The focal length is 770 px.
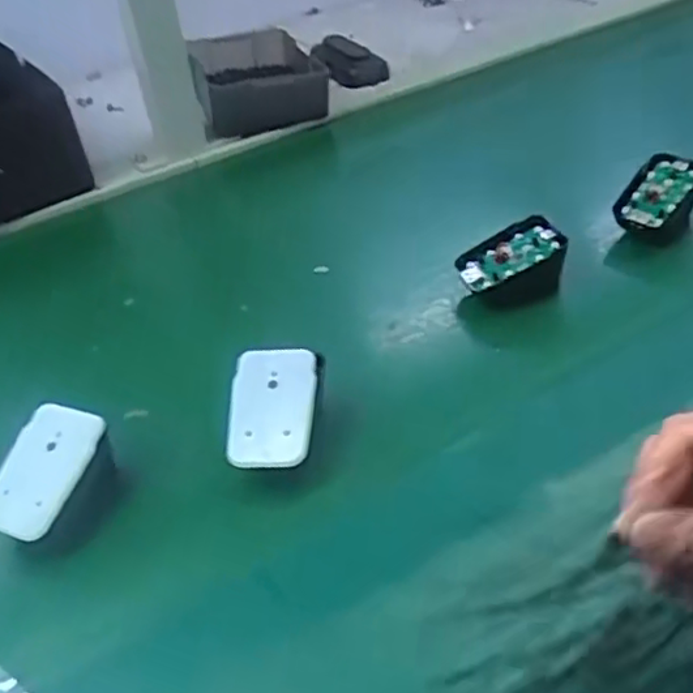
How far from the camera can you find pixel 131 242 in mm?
662

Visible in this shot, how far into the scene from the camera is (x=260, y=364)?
1.391 ft

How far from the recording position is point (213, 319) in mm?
728

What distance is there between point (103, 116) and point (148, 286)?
22.6 cm

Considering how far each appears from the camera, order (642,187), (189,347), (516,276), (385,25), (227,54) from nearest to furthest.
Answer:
1. (516,276)
2. (642,187)
3. (189,347)
4. (227,54)
5. (385,25)

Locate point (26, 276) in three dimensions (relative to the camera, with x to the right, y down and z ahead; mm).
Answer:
(-259, -57, 622)

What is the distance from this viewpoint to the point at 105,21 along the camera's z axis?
79.8 cm

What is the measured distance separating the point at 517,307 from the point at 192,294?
32.9 cm

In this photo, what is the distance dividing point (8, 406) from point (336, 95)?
1.420ft

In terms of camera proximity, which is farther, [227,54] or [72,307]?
[227,54]

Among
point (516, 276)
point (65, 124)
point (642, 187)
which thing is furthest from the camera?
point (65, 124)

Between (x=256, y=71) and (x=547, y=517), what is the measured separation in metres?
0.593

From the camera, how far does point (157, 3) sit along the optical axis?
24.13 inches

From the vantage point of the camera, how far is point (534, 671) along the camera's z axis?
0.356 m

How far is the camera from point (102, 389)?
0.684 metres

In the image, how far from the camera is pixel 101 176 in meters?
0.661

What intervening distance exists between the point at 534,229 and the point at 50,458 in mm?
333

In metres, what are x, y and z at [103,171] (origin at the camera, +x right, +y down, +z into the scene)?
(-0.210, -0.152, 0.663)

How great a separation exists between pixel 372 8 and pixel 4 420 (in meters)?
0.618

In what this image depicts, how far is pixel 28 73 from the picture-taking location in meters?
0.635

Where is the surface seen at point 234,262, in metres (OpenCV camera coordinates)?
(-0.105, -0.078, 0.719)

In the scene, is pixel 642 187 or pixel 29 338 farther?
pixel 29 338

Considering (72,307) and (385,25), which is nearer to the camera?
(72,307)
